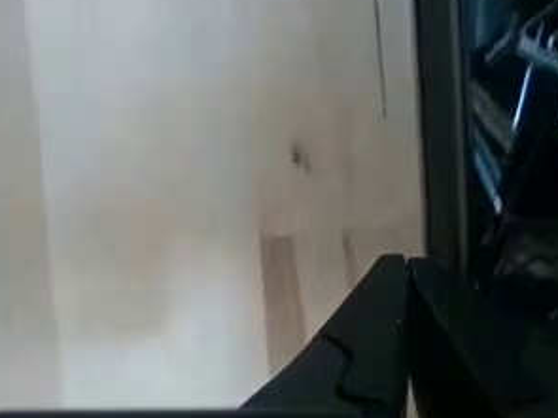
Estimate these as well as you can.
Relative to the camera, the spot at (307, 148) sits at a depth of 133 millimetres.
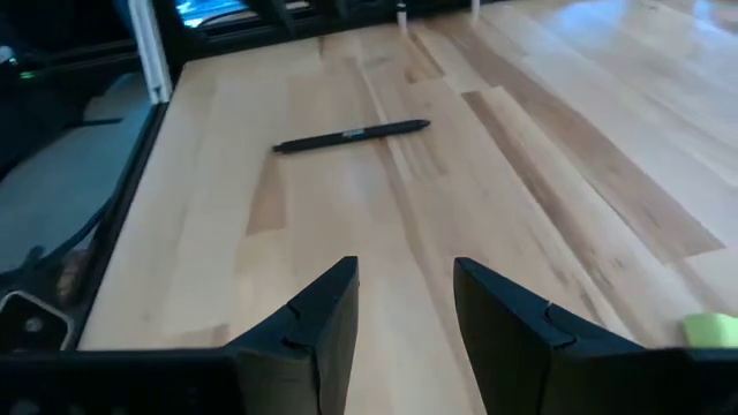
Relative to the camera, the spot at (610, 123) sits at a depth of 321 millimetres.
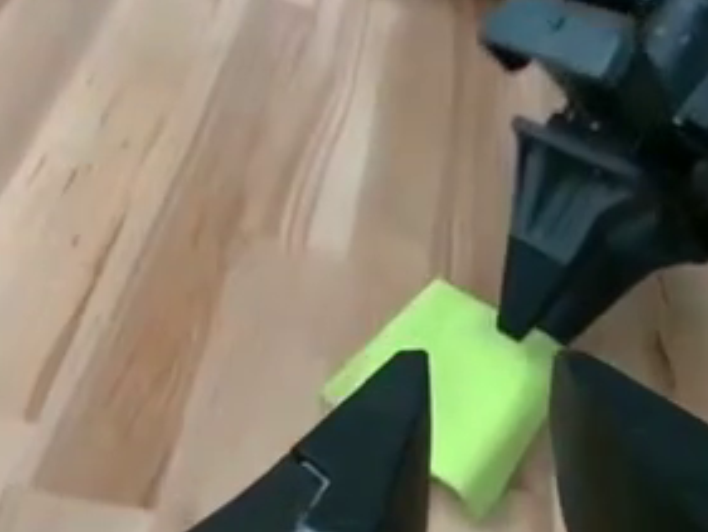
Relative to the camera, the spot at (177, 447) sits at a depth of 276 millimetres.
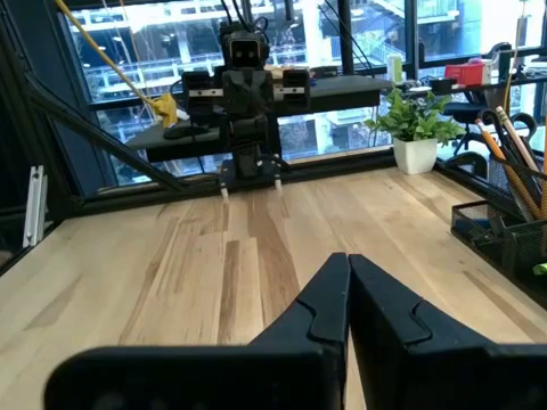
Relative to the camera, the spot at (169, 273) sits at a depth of 493 millimetres.
